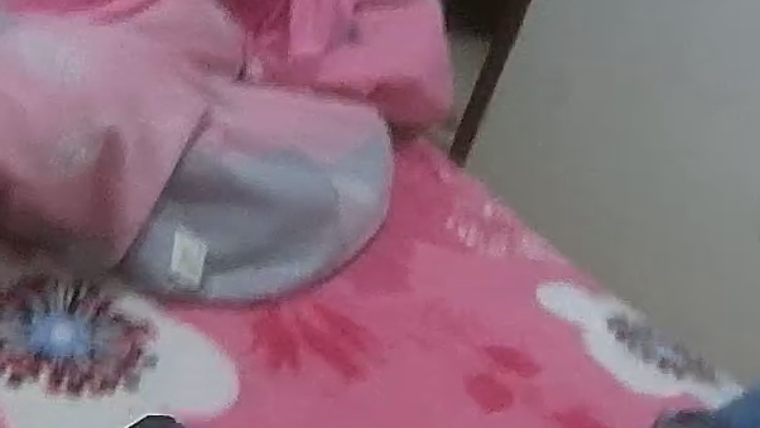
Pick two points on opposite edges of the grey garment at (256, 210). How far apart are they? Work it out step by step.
Actual size ≈ 11.6 cm
Edge pixels: (250, 152), (265, 298)
Size in pixels = √((265 − 250)² + (298 − 152)²) = 147 px
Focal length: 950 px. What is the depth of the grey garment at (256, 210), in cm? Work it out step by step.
Depth = focal length × actual size ÷ size in pixels = 950 × 11.6 ÷ 147 = 75.0 cm
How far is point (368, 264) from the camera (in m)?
0.867
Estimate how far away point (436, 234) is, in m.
1.002
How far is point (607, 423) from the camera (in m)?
0.760
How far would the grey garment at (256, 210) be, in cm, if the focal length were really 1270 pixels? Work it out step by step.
Depth = focal length × actual size ÷ size in pixels = 1270 × 11.6 ÷ 147 = 100.2 cm
